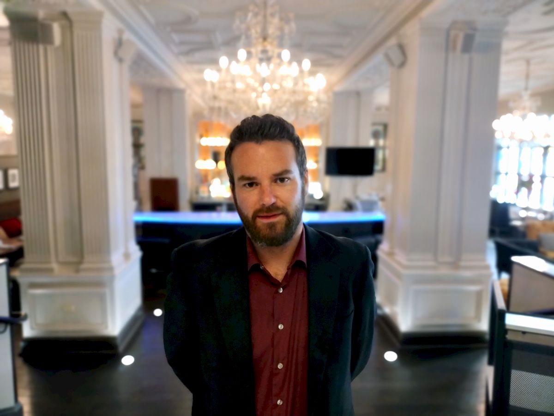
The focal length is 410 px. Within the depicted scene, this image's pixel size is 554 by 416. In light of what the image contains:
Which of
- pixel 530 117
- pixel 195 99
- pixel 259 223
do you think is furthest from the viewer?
pixel 195 99

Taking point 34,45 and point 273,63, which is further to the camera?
point 273,63

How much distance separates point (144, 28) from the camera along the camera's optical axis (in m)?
5.25

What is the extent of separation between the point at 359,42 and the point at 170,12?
281 cm

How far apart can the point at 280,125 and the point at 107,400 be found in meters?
3.16

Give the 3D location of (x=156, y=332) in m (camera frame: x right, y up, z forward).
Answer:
(-1.40, -1.45, 4.74)

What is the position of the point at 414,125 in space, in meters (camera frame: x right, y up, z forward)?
(1.42, 0.86, 4.21)

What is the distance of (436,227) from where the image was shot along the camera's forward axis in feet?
14.4

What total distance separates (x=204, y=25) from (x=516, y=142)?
10.2m

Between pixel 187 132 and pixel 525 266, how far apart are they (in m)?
8.06

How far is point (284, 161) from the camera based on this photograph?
4.06 feet

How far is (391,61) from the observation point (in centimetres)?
465

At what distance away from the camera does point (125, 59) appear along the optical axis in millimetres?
4543

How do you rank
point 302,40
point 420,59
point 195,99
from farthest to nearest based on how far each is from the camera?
point 195,99
point 302,40
point 420,59

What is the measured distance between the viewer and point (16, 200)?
9609 millimetres

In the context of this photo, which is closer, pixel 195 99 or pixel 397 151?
pixel 397 151

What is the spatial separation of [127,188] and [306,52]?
400 cm

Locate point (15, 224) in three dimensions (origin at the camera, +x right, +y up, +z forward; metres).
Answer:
(-5.31, -0.33, 8.29)

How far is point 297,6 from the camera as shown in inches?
186

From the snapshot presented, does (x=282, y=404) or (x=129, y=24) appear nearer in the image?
(x=282, y=404)

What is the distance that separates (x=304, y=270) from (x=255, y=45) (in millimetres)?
4222

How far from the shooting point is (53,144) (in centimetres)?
403

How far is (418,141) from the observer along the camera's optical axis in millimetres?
4238
